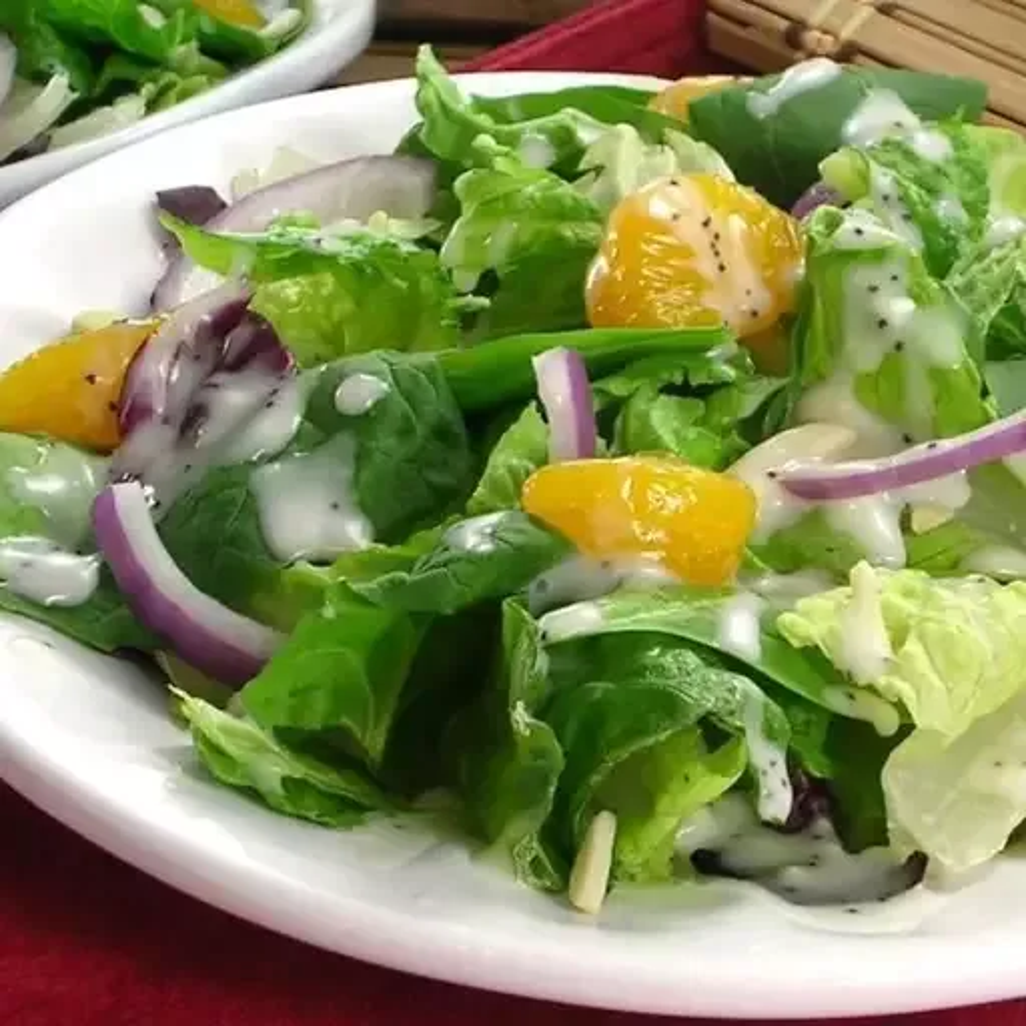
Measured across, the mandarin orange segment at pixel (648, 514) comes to 15 mm.
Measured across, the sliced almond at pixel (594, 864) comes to 5 mm.
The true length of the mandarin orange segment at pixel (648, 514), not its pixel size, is 34 mm.
